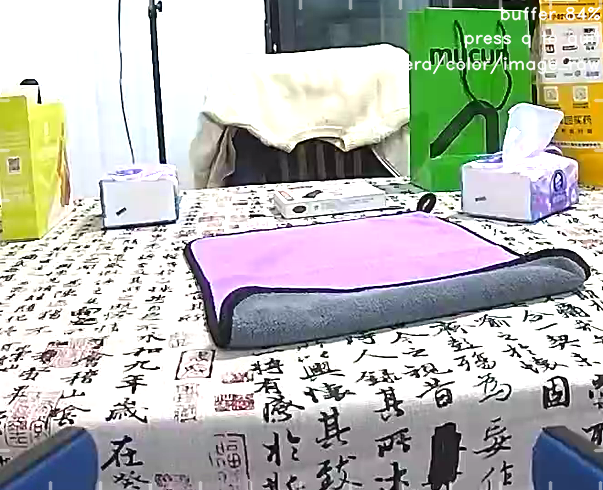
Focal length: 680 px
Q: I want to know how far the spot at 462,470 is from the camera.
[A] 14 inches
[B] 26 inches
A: A
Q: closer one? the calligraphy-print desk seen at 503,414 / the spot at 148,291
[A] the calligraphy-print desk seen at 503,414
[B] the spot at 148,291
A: A
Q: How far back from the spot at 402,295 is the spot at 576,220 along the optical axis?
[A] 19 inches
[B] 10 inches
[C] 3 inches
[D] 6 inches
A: B
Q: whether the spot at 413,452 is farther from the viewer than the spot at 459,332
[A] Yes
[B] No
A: B
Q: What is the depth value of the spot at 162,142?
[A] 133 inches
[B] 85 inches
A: B
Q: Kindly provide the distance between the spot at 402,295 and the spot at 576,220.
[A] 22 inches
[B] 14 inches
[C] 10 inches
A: B
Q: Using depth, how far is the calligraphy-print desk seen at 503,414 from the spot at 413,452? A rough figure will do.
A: 2 inches.
